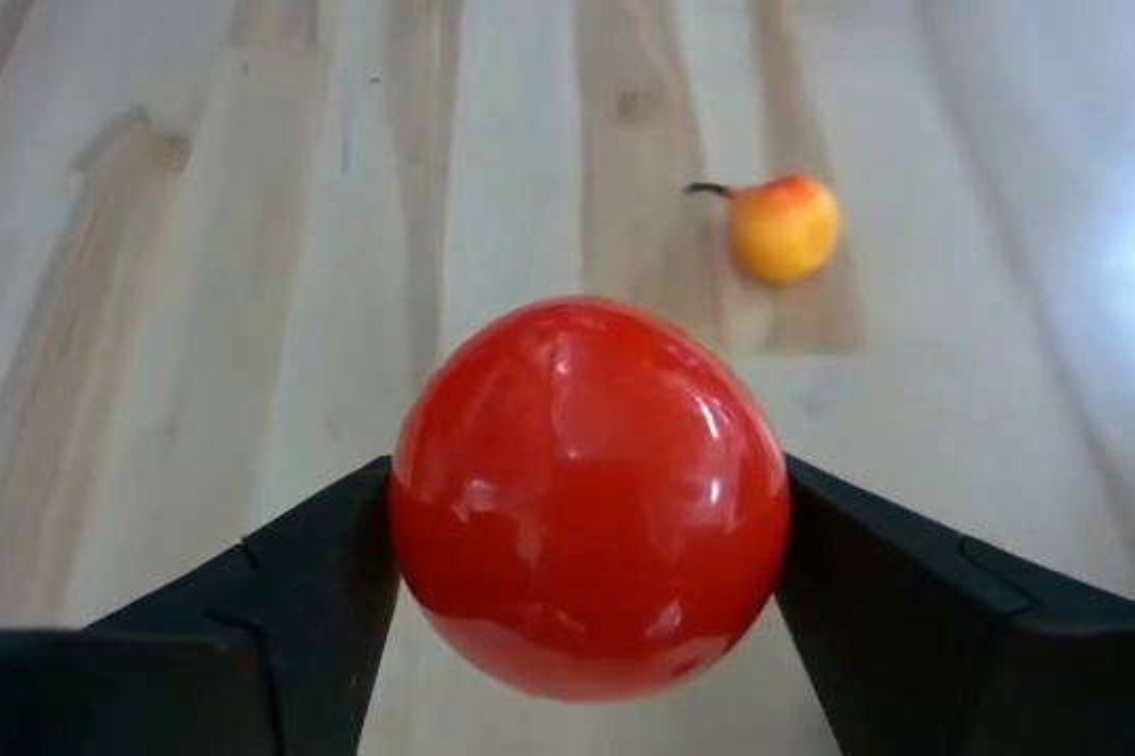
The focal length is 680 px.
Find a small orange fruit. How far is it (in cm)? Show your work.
Position in the image: (782, 211)
Opposite edges: (762, 185), (769, 281)
Size in pixels = sqrt((769 - 762)^2 + (281 - 185)^2) = 96 px
True size: about 2.9 cm
Depth = focal length * true size / size in pixels = 680 * 2.9 / 96 = 20.5 cm
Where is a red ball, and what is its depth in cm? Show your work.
Position in the image: (591, 496)
Opposite edges: (445, 363), (730, 648)
Size in pixels = sqrt((730 - 445)^2 + (648 - 363)^2) = 403 px
True size: about 5.0 cm
Depth = focal length * true size / size in pixels = 680 * 5.0 / 403 = 8.4 cm
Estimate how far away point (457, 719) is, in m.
0.164
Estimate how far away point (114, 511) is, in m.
0.185
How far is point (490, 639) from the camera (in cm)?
8.1
